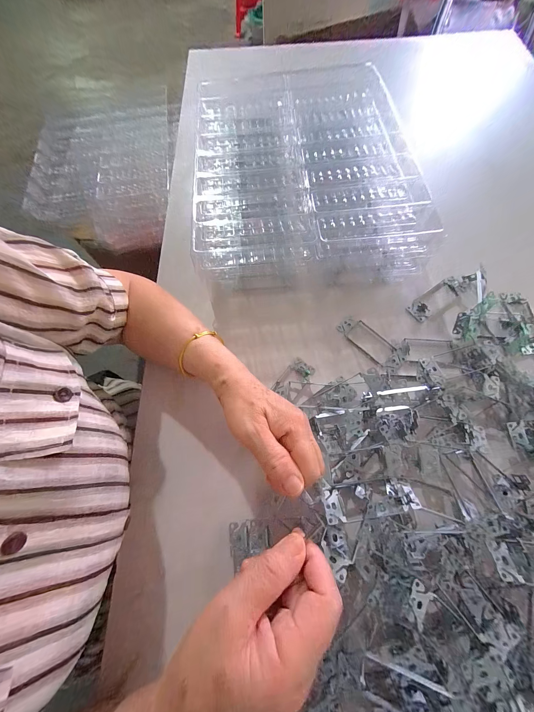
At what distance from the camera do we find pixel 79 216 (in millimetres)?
597

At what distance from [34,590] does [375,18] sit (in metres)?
1.875

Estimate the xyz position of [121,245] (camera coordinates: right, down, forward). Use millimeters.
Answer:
(-409, -312, 683)

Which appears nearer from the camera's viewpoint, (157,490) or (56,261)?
(56,261)

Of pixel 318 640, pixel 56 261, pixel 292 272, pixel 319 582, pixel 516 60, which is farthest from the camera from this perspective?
pixel 516 60

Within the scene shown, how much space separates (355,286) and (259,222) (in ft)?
0.607

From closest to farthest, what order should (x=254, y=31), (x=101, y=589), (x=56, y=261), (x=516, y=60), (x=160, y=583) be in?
(x=101, y=589), (x=56, y=261), (x=160, y=583), (x=516, y=60), (x=254, y=31)

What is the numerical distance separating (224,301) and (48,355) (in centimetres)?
24.6

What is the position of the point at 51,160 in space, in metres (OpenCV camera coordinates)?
(-0.570, -0.516, 0.639)

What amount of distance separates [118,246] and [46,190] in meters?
0.179

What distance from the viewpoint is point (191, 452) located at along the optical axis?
1.076 feet

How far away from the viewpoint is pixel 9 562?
0.166 m

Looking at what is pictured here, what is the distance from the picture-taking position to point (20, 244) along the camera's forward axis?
21.2cm

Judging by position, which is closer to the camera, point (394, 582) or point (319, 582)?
point (319, 582)

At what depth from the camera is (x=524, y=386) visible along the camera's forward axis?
316 mm

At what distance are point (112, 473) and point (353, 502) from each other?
0.272 meters

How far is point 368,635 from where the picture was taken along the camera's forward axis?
23.9 centimetres

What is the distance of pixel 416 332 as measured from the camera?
0.368 meters

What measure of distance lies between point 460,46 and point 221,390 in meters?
1.144

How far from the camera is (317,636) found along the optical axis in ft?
0.495

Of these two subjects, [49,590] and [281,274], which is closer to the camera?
[49,590]

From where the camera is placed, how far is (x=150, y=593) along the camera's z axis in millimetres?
271

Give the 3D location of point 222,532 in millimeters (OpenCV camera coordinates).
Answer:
(-53, 209, 286)
